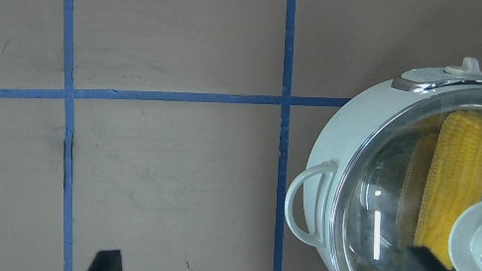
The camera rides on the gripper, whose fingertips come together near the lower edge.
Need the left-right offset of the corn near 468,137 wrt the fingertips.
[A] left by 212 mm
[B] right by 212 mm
B
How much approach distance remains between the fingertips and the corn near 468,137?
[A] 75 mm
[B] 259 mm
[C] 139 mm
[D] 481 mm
B
